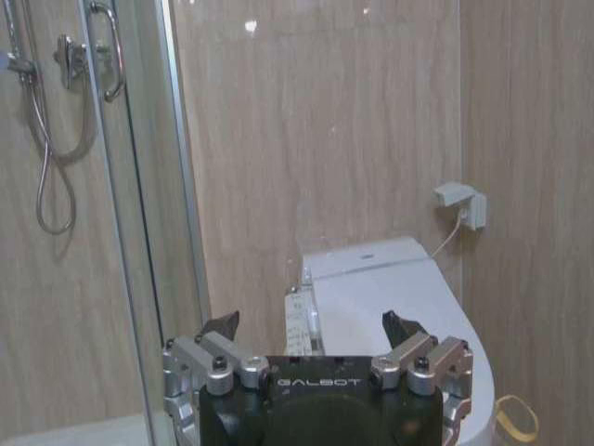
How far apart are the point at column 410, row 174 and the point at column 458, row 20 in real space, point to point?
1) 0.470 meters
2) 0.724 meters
1)
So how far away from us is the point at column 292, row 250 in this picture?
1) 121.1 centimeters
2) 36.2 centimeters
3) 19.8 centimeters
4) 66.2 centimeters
1)
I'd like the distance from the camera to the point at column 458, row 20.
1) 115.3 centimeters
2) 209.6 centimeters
1)
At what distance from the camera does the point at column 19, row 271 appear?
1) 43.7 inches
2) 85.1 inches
1)
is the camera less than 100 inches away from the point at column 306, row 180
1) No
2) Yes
2)
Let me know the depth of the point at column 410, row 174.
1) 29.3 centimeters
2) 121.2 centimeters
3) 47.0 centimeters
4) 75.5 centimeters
2)
